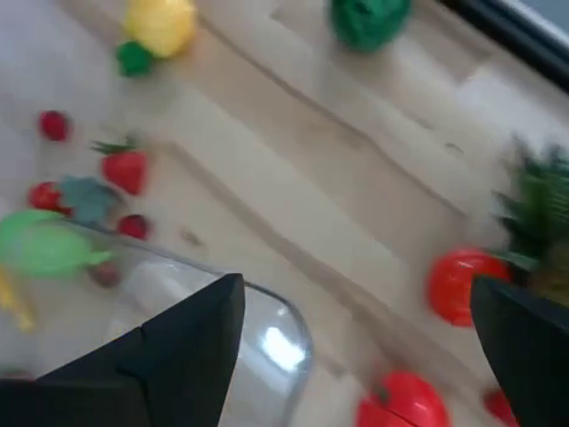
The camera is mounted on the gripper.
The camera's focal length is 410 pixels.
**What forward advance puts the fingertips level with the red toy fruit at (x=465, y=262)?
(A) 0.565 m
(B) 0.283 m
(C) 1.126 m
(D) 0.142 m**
(D)

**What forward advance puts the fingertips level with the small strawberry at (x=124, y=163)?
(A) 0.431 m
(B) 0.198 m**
(B)

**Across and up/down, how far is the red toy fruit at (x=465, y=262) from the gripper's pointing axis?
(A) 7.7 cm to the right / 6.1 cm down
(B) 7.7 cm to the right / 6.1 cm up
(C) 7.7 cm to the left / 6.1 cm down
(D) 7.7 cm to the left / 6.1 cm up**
(A)

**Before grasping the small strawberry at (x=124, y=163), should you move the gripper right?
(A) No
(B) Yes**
(A)

